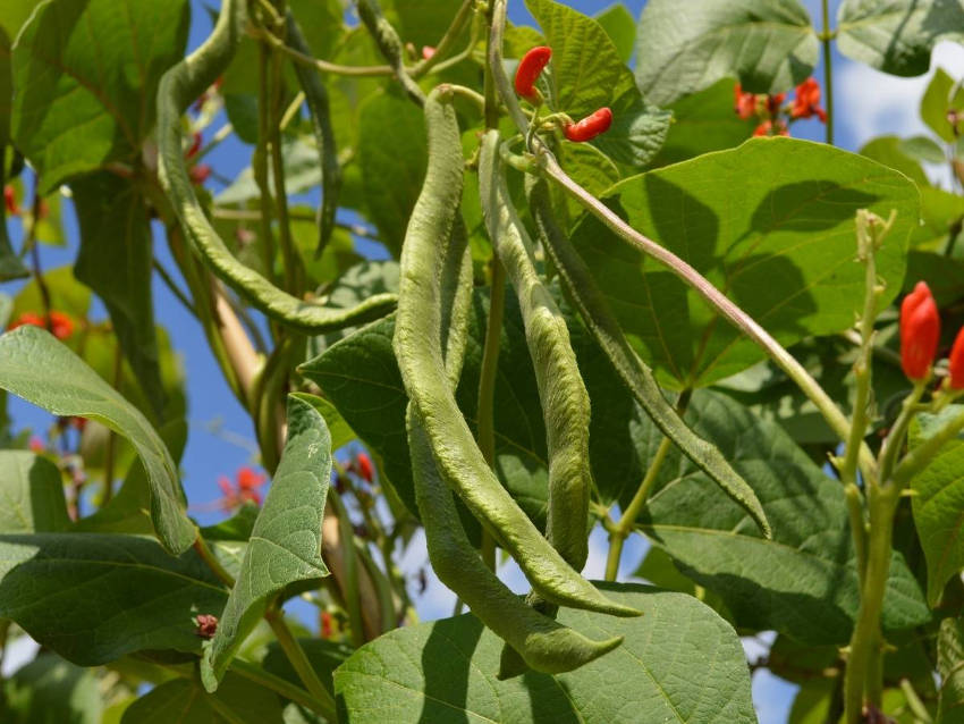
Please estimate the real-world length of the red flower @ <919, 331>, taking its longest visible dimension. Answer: approximately 0.028 metres
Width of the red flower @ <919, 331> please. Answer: approximately 0.011 metres
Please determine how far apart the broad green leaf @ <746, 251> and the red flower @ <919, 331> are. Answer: approximately 0.196 metres
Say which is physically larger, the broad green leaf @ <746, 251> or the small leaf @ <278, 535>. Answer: the broad green leaf
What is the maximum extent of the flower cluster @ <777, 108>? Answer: approximately 0.051 metres
